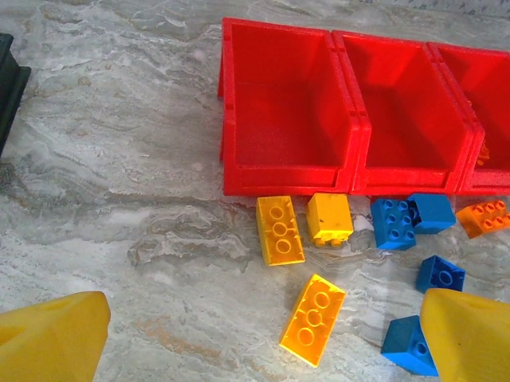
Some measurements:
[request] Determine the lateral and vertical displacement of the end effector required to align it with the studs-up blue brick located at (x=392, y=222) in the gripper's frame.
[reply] right by 12.6 cm / down by 8.5 cm
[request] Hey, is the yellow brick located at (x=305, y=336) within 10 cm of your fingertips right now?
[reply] no
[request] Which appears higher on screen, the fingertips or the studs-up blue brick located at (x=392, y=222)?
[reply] the studs-up blue brick located at (x=392, y=222)
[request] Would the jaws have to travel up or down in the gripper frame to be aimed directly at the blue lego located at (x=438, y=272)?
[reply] down
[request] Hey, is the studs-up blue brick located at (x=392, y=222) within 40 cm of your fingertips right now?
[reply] yes
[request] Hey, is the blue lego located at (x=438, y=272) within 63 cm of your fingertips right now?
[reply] yes
